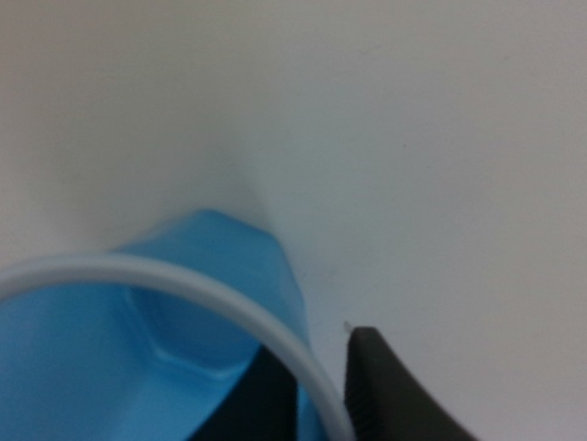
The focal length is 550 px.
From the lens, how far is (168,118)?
6.09 inches

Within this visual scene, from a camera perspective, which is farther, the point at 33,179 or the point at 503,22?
the point at 33,179

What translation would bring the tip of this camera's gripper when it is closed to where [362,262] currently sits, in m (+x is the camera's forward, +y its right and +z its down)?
(0.041, 0.014, -0.019)

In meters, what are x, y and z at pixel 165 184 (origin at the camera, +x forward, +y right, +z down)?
(0.159, -0.037, -0.010)

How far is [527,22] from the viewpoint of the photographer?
0.142 meters

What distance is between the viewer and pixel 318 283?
16.3 centimetres

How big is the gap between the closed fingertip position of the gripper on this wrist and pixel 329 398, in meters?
0.044

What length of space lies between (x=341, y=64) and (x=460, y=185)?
4.6cm

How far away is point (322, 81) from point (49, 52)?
7.6cm

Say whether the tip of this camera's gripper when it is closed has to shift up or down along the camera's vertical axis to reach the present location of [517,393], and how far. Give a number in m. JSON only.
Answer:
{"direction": "down", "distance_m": 0.020}

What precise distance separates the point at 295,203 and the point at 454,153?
4.6 centimetres

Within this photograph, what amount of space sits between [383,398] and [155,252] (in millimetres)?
92

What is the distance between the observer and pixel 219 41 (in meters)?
0.149

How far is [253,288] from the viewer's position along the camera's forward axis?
6.17 inches

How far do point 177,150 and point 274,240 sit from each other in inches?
1.48

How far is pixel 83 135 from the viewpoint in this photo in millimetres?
158

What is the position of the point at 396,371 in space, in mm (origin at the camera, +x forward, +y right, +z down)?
(95, 18, 26)

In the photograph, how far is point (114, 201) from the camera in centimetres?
16.2

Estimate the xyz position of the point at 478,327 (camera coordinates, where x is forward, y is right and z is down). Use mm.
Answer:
(161, 54, 31)

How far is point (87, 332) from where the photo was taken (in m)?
0.153

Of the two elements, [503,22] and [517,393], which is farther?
[517,393]

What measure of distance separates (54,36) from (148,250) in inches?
2.52

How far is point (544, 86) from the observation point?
5.70 inches

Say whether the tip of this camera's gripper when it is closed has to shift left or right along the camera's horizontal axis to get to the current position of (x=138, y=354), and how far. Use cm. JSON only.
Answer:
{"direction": "left", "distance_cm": 5.0}
